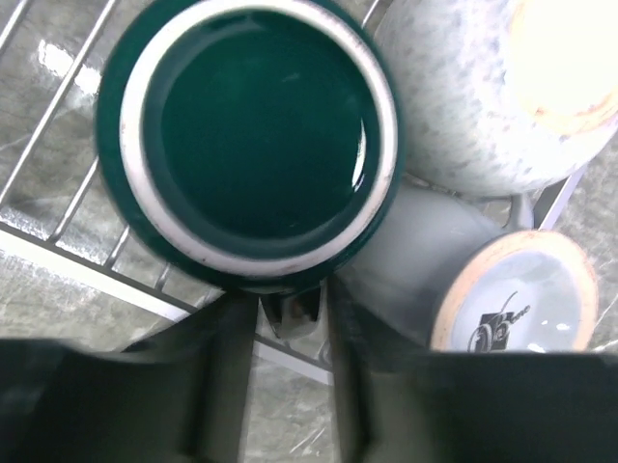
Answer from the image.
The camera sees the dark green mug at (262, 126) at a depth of 10 cm.
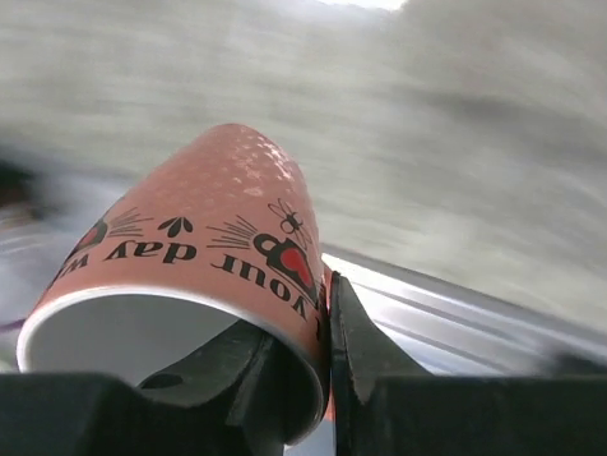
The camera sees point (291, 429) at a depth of 12 cm.
